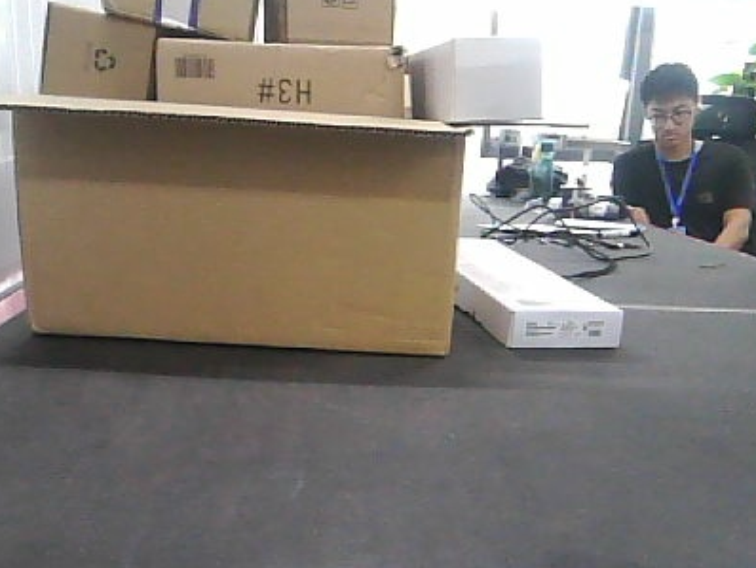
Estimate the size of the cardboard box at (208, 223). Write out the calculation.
Actual size ~ 44.8 cm
Opposite edges: (19, 212), (455, 238)
Size in pixels = sqrt((455 - 19)**2 + (238 - 212)**2) = 437 px
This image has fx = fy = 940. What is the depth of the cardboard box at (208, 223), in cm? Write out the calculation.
Distance from the camera = focal length * actual size / size in pixels = 940 * 44.8 / 437 = 96.4 cm
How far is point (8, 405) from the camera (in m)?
0.793
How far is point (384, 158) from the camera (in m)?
0.946
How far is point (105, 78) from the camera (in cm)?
97.2
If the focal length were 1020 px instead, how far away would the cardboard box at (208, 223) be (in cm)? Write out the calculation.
Distance from the camera = focal length * actual size / size in pixels = 1020 * 44.8 / 437 = 104.6 cm
